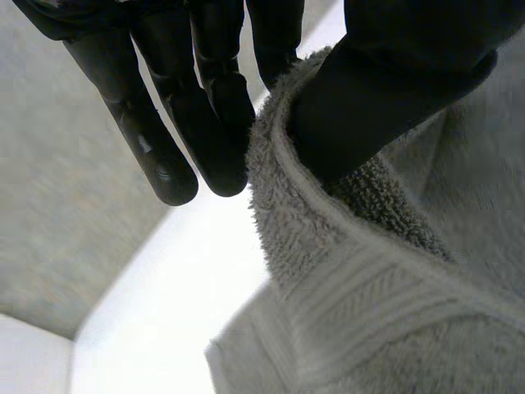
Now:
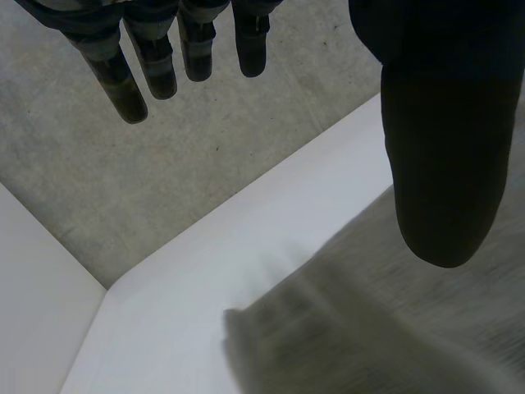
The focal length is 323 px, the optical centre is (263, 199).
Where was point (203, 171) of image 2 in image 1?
[131, 201]
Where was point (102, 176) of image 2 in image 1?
[30, 238]
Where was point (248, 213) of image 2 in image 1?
[186, 230]
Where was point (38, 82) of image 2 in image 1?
out of view
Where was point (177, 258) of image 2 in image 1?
[133, 291]
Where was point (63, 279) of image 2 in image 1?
[25, 350]
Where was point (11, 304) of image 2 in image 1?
out of view
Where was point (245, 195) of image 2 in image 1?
[178, 212]
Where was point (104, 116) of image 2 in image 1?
[10, 180]
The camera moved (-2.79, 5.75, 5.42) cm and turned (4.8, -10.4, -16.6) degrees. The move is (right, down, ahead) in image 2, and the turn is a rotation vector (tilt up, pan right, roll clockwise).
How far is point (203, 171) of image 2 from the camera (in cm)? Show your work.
Same point in image 1: (131, 201)
Lens distortion: small
With the camera's turn undone = (131, 201) rotated by (-4.8, 10.4, 16.6) degrees = (195, 199)
Shift in y = 199 - 171 = 28 px
Pixels from centre = 199 - 199 = 0 px
Depth = (focal length * move down - pixels from centre * move ahead) / shift = (323 * 5.75 - 0 * 5.42) / 28 = (1857.25 - 0) / 28 = 1857.25 / 28 = 66.3 cm
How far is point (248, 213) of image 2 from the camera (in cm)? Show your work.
Same point in image 1: (186, 230)
Lens distortion: small
With the camera's turn undone = (186, 230) rotated by (-4.8, 10.4, 16.6) degrees = (236, 241)
Shift in y = 241 - 213 = 28 px
Pixels from centre = 241 - 199 = 42 px
Depth = (focal length * move down - pixels from centre * move ahead) / shift = (323 * 5.75 - 42 * 5.42) / 28 = (1857.25 - 227.64) / 28 = 1629.61 / 28 = 58.2 cm
